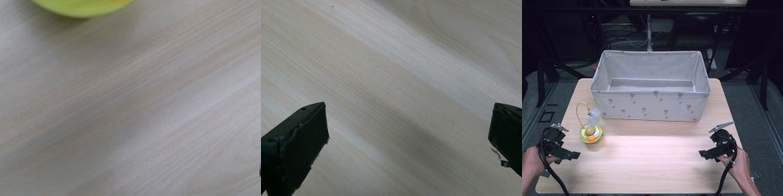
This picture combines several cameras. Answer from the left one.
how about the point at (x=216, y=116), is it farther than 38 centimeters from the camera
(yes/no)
no

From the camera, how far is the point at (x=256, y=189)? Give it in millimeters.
Depth: 194 millimeters.

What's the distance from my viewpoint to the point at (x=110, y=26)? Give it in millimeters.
Close to 184 millimeters.

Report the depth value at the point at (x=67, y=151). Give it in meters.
It's 0.172 meters away.

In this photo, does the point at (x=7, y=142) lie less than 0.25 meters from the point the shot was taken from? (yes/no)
yes

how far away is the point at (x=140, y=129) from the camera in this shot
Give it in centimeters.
18.2 centimeters or so.

